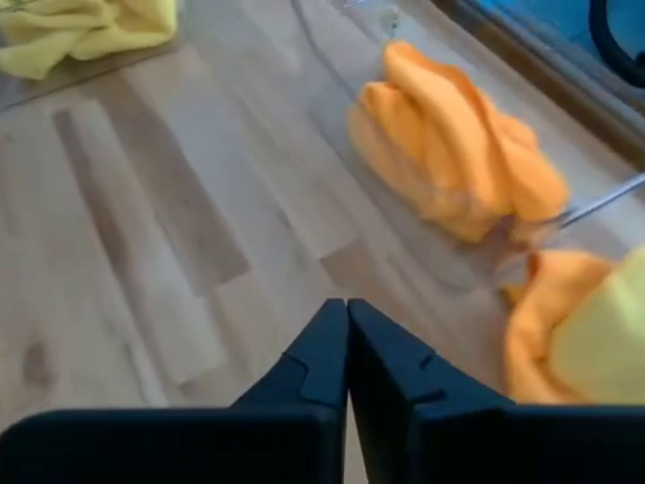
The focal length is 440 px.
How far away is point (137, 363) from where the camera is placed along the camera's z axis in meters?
0.278

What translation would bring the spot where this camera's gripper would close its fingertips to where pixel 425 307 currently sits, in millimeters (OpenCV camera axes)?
(64, 26, 196)

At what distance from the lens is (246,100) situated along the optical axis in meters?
0.402

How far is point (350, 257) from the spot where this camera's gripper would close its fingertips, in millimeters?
214

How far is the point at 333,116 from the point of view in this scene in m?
0.395

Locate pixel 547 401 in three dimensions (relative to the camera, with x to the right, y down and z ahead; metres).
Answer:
(0.132, 0.093, 0.258)

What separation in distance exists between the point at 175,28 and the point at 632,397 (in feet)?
1.560

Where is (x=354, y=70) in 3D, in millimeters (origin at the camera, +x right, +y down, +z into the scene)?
(30, -167, 426)

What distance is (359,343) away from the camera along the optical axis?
0.277 feet

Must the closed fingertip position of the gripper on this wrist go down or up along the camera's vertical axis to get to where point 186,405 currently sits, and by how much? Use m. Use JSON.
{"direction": "down", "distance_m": 0.082}

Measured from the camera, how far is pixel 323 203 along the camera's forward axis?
1.136 ft

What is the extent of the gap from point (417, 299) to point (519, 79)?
0.260 meters

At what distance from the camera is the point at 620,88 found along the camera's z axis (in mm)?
408

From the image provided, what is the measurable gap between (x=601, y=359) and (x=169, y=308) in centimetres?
27.2

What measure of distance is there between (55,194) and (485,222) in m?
0.333

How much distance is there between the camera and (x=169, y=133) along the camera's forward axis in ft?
1.242

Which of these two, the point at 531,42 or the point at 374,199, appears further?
the point at 531,42

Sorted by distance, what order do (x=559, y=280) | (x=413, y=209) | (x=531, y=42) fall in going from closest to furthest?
1. (x=559, y=280)
2. (x=413, y=209)
3. (x=531, y=42)

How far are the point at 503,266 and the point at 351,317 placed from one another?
0.263 metres

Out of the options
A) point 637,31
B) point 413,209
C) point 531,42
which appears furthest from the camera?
point 637,31

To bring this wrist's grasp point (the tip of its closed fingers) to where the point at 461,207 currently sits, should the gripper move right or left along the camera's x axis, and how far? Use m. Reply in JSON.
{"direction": "right", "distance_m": 0.090}

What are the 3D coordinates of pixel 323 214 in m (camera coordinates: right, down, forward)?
(0.000, -0.021, 0.341)

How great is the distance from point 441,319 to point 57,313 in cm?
26.4

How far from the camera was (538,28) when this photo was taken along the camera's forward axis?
1.451 ft

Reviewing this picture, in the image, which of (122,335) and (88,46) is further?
(88,46)

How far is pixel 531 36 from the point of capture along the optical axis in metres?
0.433
